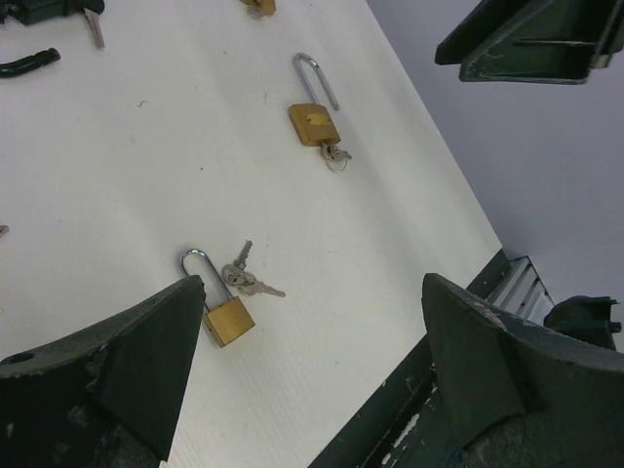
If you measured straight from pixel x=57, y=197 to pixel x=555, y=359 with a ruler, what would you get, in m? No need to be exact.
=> 0.27 m
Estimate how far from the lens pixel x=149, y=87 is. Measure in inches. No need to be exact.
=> 12 in
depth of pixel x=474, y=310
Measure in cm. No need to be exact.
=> 10 cm
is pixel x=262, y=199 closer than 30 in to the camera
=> yep
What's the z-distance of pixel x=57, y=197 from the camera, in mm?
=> 237 mm
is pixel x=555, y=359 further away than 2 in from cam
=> yep
